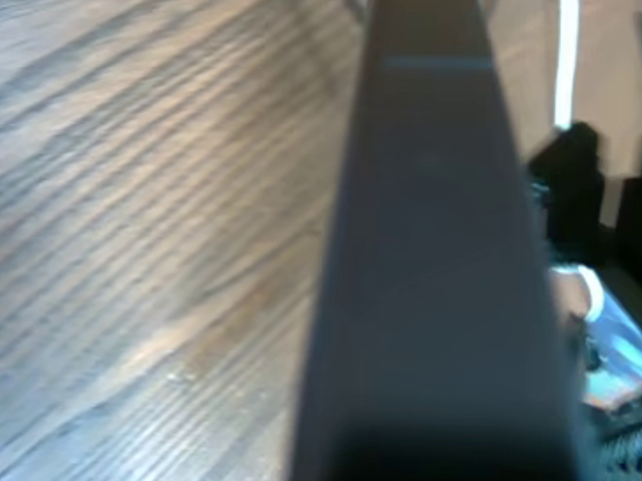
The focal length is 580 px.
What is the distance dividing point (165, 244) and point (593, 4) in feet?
1.957

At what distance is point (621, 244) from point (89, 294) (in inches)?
7.90

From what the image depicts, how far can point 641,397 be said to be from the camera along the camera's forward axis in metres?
0.139

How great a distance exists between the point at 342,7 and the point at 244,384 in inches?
7.31

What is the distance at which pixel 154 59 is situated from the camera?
20.8 cm

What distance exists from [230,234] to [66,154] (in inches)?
2.95

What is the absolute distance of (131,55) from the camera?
0.661 ft

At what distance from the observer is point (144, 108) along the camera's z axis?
20.7 cm

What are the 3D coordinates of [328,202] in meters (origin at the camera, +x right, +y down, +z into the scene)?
(0.004, -0.019, 0.292)

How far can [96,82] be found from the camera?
0.193m

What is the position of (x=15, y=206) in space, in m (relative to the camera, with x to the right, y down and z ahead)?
(-0.090, -0.011, 0.180)

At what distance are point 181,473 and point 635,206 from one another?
0.211 metres

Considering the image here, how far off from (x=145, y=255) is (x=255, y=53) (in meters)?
0.095

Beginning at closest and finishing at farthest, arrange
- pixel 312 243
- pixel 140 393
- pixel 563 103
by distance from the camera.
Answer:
pixel 140 393
pixel 312 243
pixel 563 103

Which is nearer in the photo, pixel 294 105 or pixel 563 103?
pixel 294 105

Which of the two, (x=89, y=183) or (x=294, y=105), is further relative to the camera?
(x=294, y=105)

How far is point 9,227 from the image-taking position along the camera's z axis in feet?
0.591

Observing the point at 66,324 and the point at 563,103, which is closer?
the point at 66,324

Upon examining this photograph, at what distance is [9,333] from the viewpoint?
0.604 ft

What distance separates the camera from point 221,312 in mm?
247

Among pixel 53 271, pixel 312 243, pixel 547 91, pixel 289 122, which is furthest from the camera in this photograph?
pixel 547 91

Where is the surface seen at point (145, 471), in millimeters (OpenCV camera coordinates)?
(-66, 87, 229)

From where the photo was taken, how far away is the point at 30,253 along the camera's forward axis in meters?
0.186
